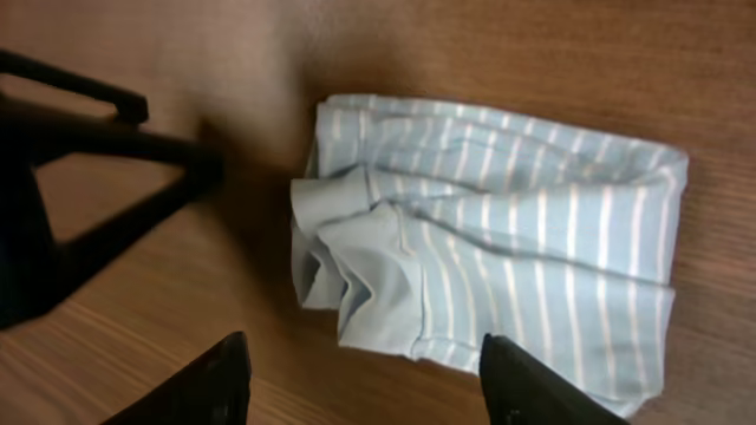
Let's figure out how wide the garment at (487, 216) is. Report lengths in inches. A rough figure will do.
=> 6 in
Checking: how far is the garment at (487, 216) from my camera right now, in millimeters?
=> 144 mm
